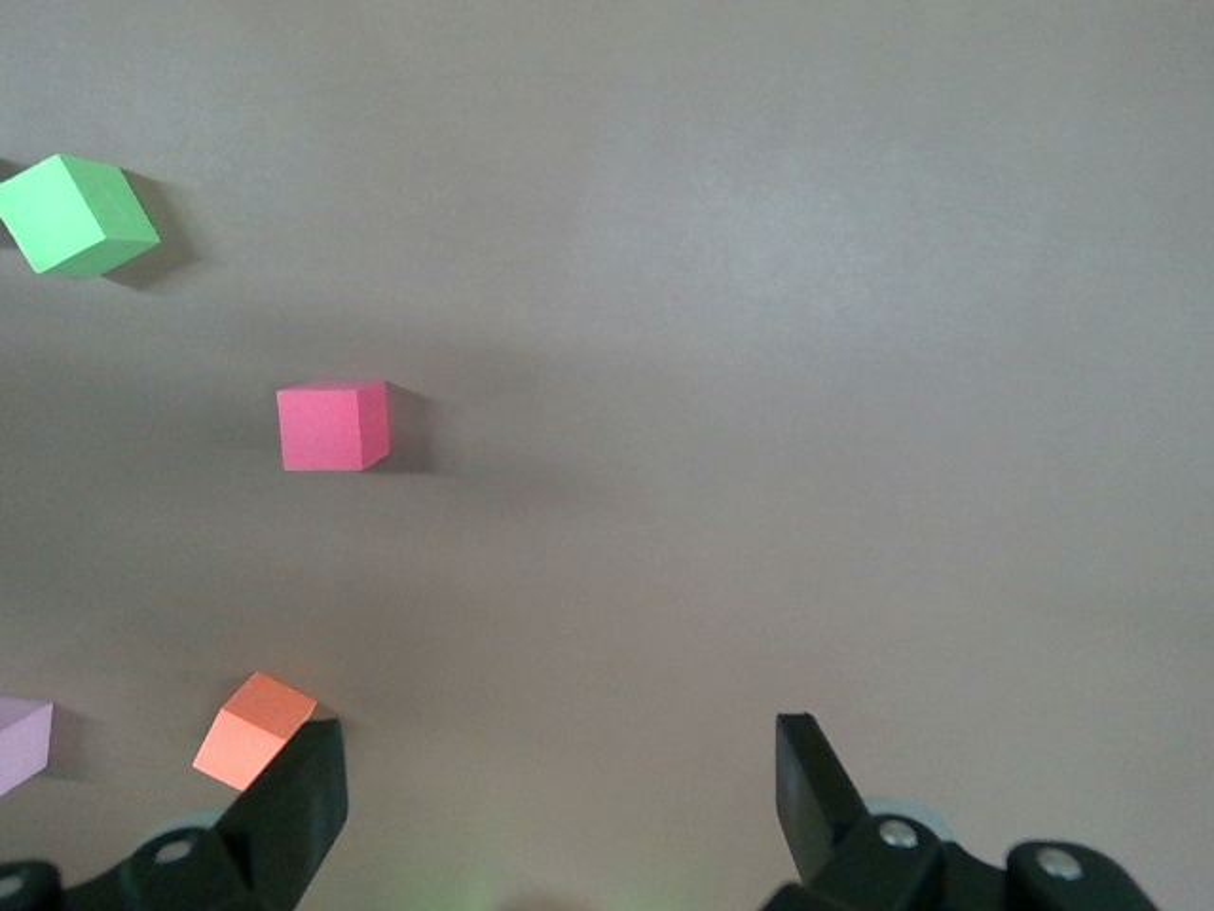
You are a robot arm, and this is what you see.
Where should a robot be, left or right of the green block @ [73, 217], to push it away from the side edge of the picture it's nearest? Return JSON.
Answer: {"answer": "left"}
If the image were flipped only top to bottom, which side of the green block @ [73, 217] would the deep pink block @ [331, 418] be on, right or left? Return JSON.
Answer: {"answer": "right"}
